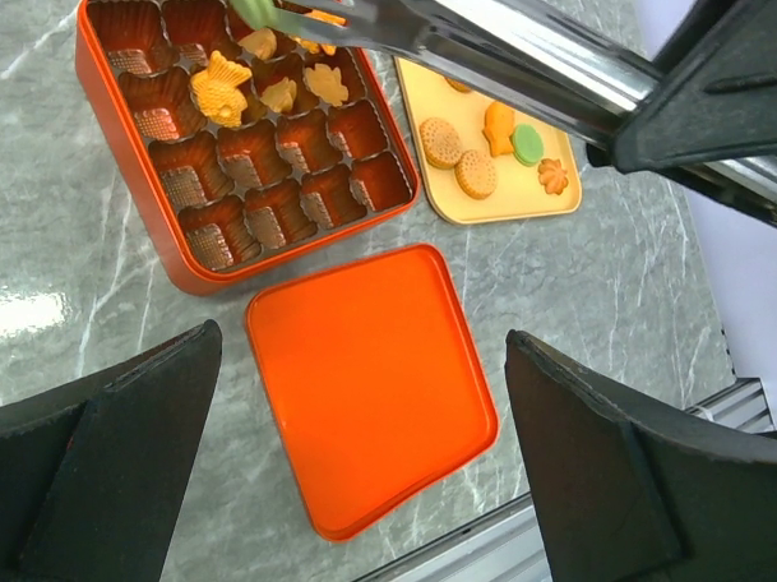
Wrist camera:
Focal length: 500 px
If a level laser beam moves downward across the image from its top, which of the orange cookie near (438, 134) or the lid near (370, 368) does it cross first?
the orange cookie
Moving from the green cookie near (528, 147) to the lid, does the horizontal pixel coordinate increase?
no
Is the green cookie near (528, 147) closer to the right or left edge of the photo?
right
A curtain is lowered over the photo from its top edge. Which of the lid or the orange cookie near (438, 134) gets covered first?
the orange cookie
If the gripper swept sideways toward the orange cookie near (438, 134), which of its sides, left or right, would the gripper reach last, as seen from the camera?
right
